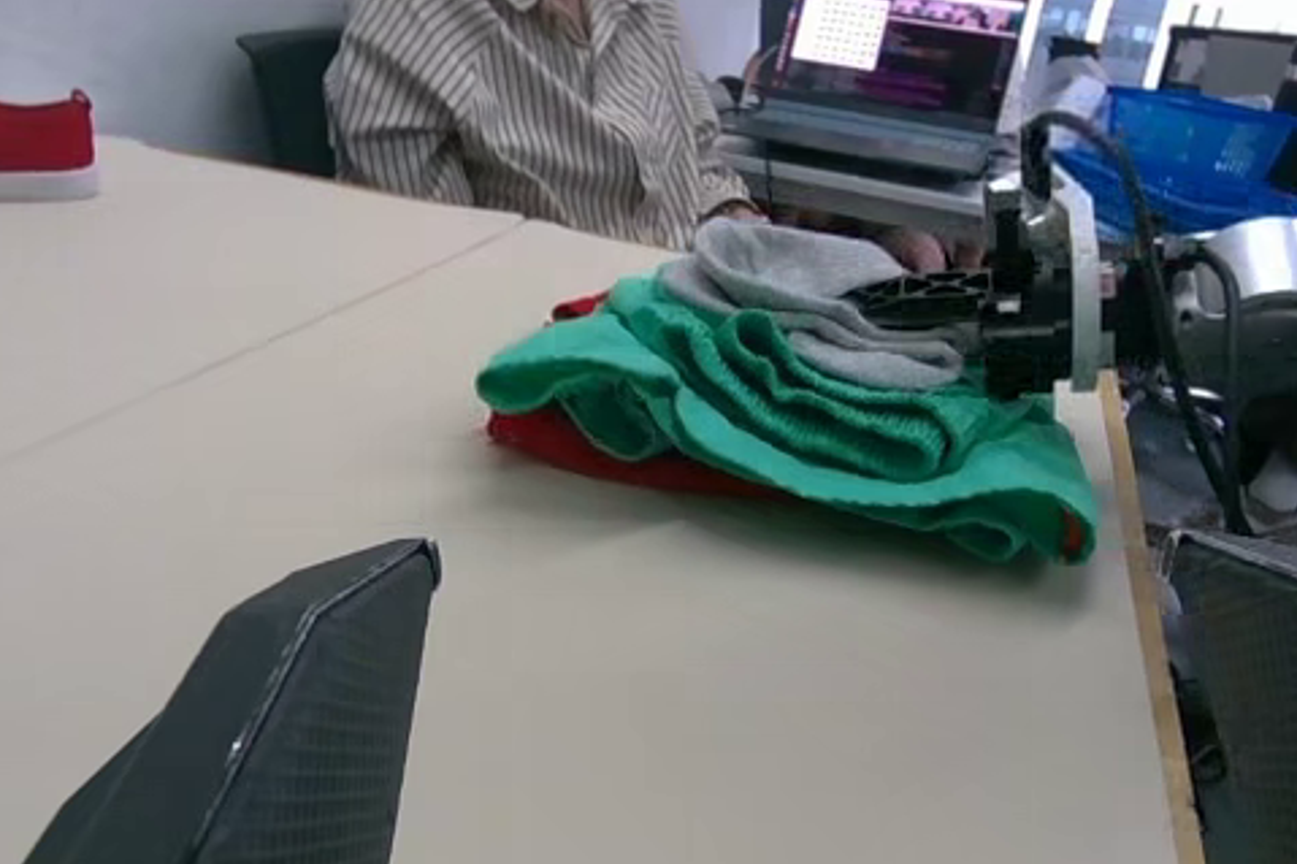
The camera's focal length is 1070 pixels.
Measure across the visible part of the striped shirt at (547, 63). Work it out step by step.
True size ≈ 37.0 cm
Edge pixels: (349, 22), (705, 96)
Size in pixels = sqrt((705 - 349)^2 + (96 - 22)^2) = 364 px
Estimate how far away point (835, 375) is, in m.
0.418
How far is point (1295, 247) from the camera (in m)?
0.407
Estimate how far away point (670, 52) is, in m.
1.120
